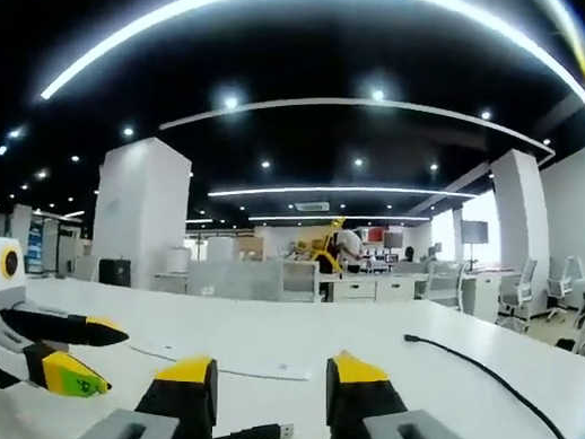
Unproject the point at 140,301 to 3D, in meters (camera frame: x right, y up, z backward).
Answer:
(-0.528, -0.280, -0.675)

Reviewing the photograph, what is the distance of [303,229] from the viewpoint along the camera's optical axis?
548.6 centimetres

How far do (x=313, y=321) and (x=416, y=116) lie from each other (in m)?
3.283

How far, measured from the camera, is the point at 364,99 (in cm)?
235.1

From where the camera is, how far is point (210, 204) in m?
5.233

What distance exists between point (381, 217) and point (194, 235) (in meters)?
4.414

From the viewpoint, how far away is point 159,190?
2.806 metres

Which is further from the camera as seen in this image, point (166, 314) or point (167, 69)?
point (167, 69)

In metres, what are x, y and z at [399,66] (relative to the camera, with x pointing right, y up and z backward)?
(1.165, 1.658, -1.976)

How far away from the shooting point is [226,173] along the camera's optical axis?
4.722 m

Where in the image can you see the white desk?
(492, 431)

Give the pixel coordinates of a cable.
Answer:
(487, 370)

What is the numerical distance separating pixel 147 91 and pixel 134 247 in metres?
1.943

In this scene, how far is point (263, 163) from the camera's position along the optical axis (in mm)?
4435

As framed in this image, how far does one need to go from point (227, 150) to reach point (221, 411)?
4.153 metres

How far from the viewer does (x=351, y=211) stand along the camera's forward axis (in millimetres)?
5596

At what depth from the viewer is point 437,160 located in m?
3.879

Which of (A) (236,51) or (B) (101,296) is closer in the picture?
(B) (101,296)

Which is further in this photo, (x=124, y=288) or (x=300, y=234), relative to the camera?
(x=300, y=234)
